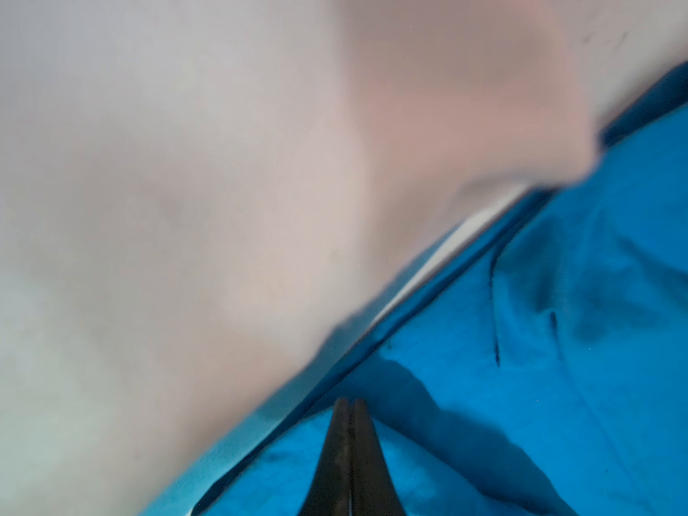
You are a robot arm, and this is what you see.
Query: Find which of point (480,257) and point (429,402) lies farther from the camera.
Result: point (429,402)
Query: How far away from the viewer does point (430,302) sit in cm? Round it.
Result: 11 cm
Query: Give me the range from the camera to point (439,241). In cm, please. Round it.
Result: 11 cm
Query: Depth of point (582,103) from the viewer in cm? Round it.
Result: 9 cm
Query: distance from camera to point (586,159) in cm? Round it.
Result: 10 cm
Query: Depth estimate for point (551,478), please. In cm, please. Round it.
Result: 16 cm
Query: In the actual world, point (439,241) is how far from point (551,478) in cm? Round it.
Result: 15 cm
